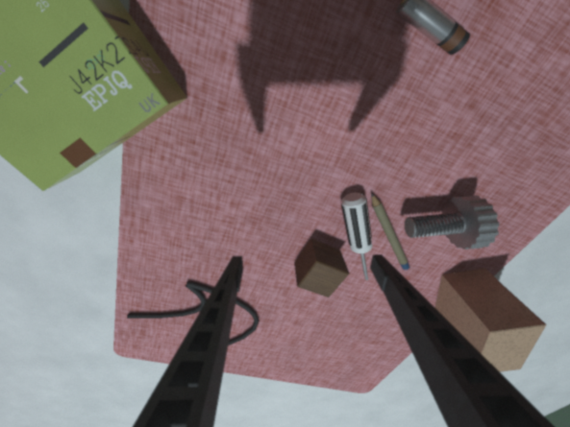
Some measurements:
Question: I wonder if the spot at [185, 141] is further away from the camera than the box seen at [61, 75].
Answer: yes

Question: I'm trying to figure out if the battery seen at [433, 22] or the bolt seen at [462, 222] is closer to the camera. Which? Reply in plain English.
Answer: Should be the battery.

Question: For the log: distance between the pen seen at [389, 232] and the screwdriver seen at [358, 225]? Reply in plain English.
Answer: My estimate is 4.5 centimeters.

